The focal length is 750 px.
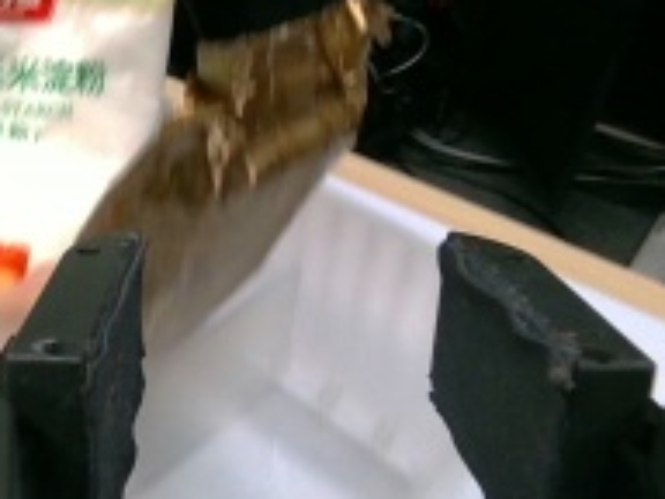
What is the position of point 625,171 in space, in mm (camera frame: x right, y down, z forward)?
(656, -180, 1831)

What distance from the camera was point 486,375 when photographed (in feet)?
0.293

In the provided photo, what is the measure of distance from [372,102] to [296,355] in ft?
4.616

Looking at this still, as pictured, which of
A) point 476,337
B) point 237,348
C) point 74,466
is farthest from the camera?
point 237,348

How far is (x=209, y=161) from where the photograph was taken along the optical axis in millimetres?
160

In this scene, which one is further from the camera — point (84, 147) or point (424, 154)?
point (424, 154)

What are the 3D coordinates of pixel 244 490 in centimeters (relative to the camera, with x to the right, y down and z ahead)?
(-3.2, 8.5, 26.5)

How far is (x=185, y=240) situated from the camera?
17.1 cm

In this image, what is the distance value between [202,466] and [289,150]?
149mm

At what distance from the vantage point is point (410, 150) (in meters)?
1.869

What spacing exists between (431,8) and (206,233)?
1.732 m

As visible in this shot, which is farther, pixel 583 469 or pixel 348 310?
pixel 348 310

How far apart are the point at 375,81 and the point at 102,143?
1.409 metres

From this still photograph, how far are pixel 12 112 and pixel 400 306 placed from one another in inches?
6.01

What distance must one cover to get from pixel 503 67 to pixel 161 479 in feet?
5.131

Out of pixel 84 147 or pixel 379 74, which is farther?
pixel 379 74

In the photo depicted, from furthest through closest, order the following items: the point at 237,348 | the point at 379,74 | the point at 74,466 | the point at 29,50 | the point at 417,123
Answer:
the point at 417,123 > the point at 379,74 > the point at 237,348 > the point at 29,50 > the point at 74,466

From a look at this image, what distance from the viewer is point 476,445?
0.092 meters

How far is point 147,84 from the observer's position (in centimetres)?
27.0

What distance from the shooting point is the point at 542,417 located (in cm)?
7.8

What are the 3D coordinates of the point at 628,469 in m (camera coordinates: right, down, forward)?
(0.027, 0.020, 0.074)

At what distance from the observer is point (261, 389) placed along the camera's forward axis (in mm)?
301

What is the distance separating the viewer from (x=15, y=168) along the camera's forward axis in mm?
252
